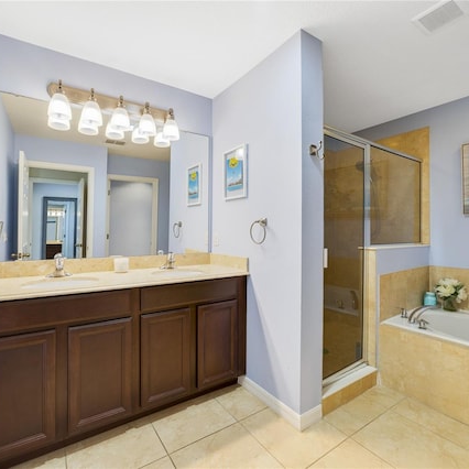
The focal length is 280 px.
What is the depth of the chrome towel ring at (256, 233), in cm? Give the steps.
Endpoints: (259, 218), (257, 245)
Physical size ≈ 19.0 cm
Size in pixels = √((259 − 257)² + (245 − 218)²) = 27 px
Distance = focal length × physical size / size in pixels = 280 × 19.0 / 27 = 197.0 cm
